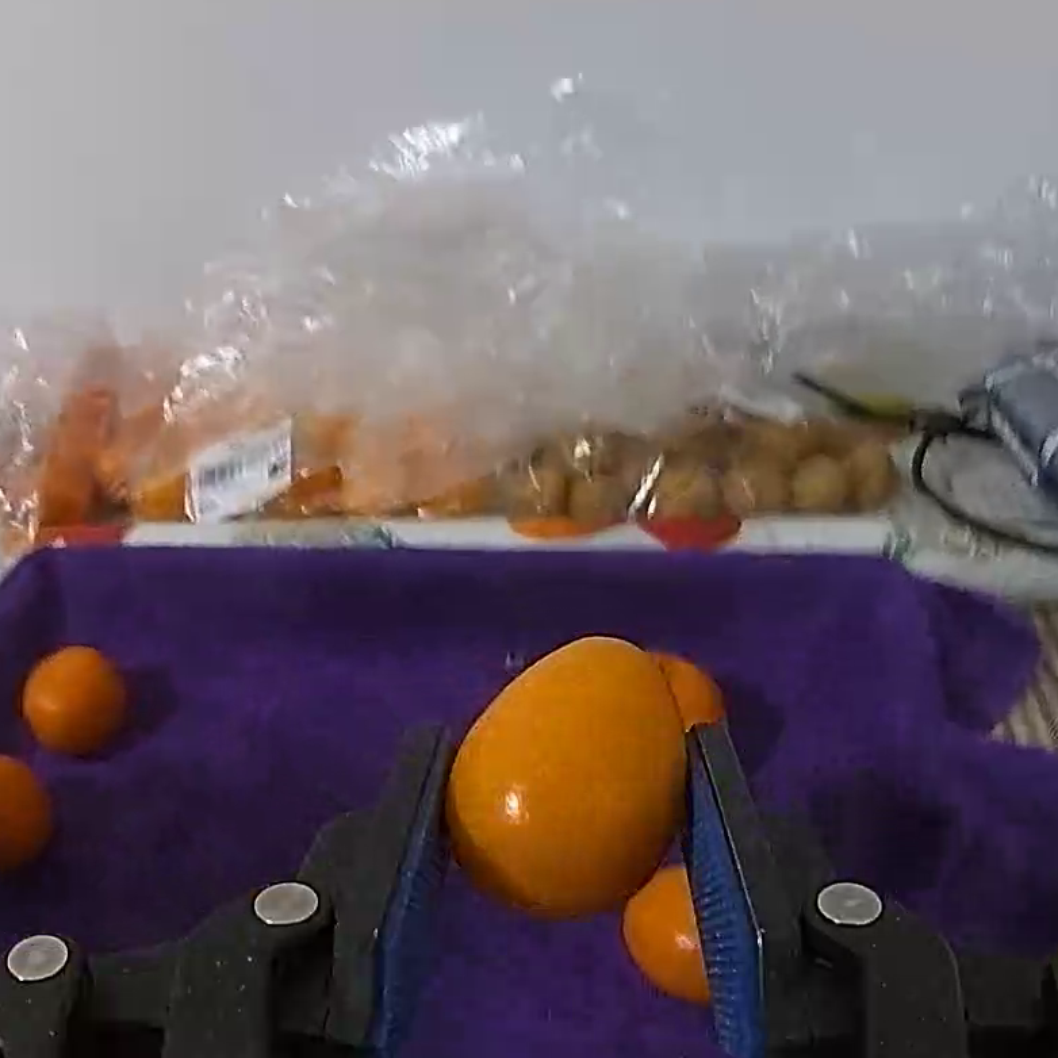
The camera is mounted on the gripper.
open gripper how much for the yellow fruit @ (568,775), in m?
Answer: 0.030 metres
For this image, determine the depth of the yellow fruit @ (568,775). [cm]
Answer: 9.8 centimetres
